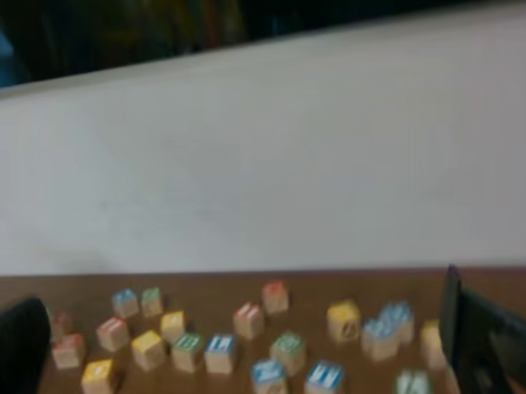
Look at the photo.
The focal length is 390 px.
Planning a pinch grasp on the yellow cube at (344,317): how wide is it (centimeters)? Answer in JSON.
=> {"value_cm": 4.0}
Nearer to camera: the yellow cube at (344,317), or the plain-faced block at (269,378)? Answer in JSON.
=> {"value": "plain-faced block"}
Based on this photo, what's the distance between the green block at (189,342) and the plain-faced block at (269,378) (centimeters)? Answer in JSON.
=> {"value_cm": 12.2}
